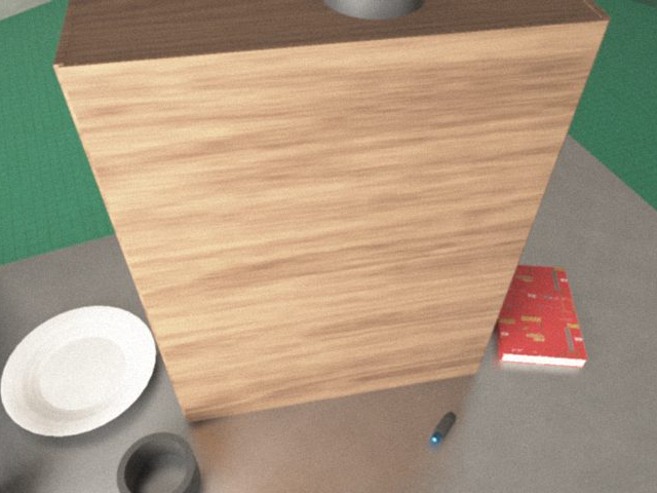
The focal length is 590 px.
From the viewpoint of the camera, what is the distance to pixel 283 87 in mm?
455

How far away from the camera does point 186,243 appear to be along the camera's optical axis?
55.8cm

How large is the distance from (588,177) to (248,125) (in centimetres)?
90.8

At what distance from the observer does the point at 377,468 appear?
768 millimetres

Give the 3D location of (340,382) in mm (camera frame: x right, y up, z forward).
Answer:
(16, -188, 809)

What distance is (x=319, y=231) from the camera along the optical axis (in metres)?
0.580

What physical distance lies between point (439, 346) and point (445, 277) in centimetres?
15.0

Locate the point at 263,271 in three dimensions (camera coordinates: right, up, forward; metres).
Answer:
(-0.068, -0.026, 0.608)

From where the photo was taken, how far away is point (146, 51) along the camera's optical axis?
1.396 ft

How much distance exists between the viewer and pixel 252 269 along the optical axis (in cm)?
60.3

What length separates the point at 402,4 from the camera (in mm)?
459

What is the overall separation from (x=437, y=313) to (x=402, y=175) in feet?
0.807

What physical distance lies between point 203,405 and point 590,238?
73.0 centimetres

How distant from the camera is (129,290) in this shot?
96.6cm

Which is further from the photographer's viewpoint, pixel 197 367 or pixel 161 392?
pixel 161 392

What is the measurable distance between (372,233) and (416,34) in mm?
213

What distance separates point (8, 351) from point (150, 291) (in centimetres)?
43.0

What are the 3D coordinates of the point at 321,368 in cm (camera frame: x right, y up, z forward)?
(-0.9, -16.0, 77.2)

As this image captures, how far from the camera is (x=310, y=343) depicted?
0.724 m
